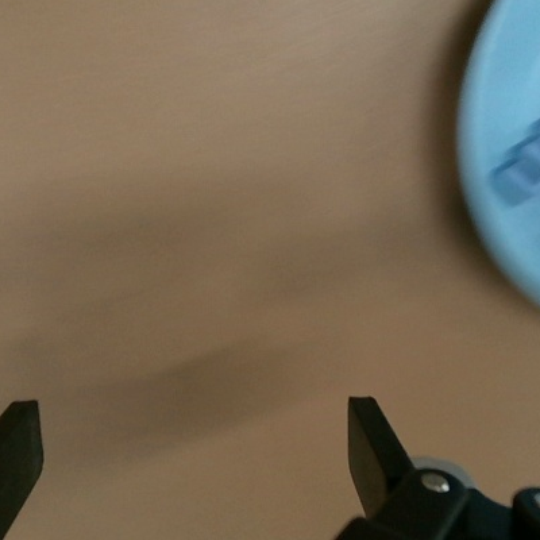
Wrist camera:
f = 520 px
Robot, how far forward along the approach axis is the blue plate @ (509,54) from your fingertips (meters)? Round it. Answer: The blue plate @ (509,54): 0.07 m.
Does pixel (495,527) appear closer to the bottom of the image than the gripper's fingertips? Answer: Yes.
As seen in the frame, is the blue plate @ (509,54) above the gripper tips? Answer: Yes.
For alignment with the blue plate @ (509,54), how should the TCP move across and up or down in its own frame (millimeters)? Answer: Aligning the claw with the blue plate @ (509,54) in the gripper's own frame takes 134 mm to the right and 123 mm up.
